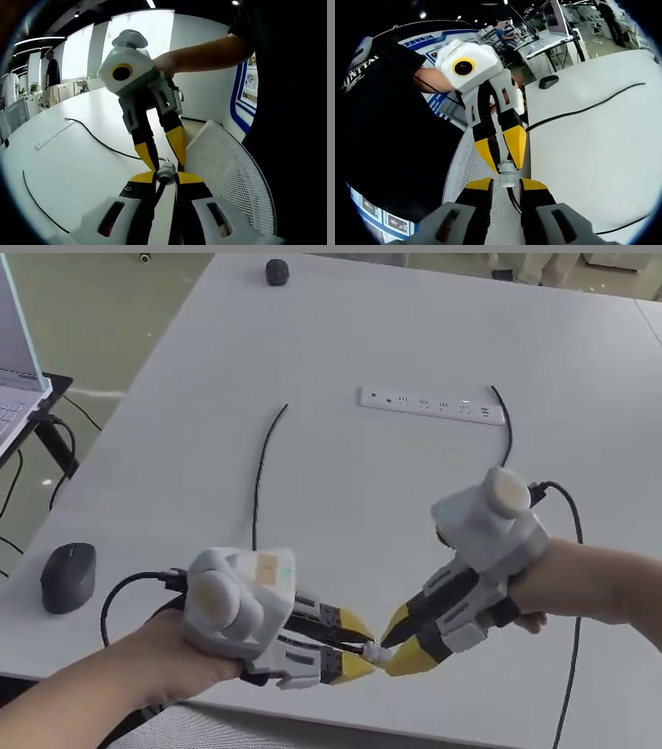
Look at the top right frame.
Input: I'd like to know the width of the gland near (508, 173). Roughly is fine.
Output: approx. 0.02 m
Input: I'd like the distance from the camera to the gland near (508, 173). Roughly is fine.
Output: approx. 0.11 m
